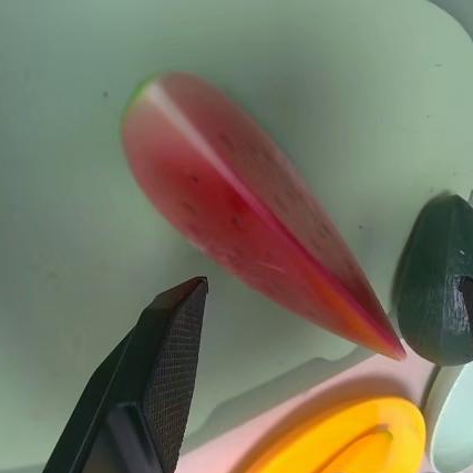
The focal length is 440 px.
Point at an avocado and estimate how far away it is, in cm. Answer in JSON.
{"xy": [445, 248], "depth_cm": 21.6}
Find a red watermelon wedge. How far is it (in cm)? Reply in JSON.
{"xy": [209, 168], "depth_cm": 11.4}
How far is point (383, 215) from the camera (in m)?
0.219
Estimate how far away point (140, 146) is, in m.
0.129
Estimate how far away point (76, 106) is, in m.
0.130
